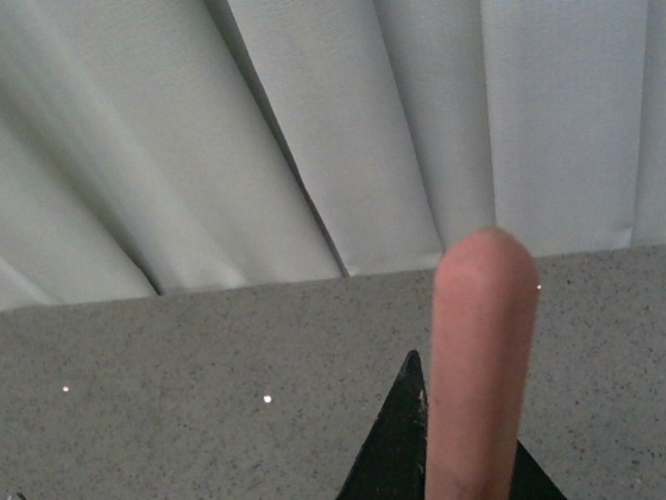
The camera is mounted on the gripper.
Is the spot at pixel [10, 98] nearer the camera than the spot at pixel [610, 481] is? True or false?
False
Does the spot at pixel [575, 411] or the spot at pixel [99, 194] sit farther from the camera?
The spot at pixel [99, 194], by depth.
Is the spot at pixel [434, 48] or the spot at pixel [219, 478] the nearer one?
It looks like the spot at pixel [434, 48] is nearer.
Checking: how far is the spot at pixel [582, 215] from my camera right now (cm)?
The camera is 38.0 cm from the spot at pixel [582, 215].
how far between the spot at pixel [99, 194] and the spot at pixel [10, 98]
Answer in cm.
They're about 9.6 cm apart.
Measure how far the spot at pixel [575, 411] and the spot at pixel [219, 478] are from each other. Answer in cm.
Somewhere around 23.7 cm.
